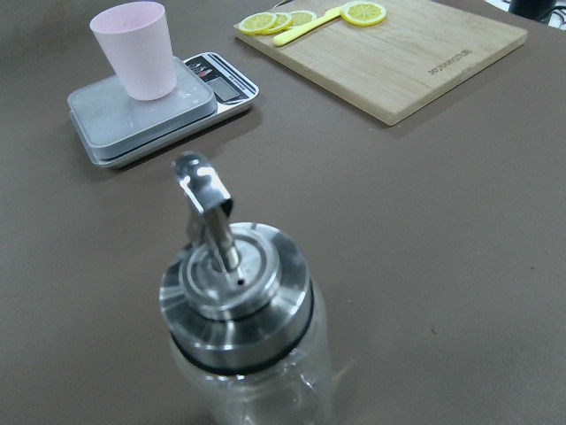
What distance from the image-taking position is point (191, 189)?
4.26 inches

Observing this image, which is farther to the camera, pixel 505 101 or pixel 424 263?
pixel 505 101

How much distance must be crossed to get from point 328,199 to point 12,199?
1.107ft

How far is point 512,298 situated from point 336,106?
28.0cm

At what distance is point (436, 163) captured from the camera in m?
0.40

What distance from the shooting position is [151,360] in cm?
29.6

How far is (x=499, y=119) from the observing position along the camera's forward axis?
42.6cm

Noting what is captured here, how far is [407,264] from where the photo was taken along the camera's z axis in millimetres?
324

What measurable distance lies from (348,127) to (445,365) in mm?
265

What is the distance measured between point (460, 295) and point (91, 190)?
36.7 centimetres

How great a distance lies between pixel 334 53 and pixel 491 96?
195mm

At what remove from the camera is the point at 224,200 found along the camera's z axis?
0.11 m

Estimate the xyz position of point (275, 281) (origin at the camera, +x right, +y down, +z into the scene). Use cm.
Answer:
(-0.3, 2.2, 13.0)

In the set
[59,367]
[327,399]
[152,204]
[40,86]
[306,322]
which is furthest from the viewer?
[40,86]

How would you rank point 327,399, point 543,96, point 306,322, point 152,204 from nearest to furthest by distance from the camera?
point 306,322 < point 327,399 < point 152,204 < point 543,96

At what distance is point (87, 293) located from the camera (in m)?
0.34

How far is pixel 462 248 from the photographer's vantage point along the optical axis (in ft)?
1.08

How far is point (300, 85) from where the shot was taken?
20.38 inches

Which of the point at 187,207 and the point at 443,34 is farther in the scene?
the point at 443,34

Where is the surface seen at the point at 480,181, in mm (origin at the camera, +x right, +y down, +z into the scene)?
(179, -27, 373)

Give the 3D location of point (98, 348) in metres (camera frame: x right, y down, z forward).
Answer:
(-0.140, 0.103, 0.308)

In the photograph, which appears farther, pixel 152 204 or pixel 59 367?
pixel 152 204

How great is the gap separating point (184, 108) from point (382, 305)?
29.4 cm
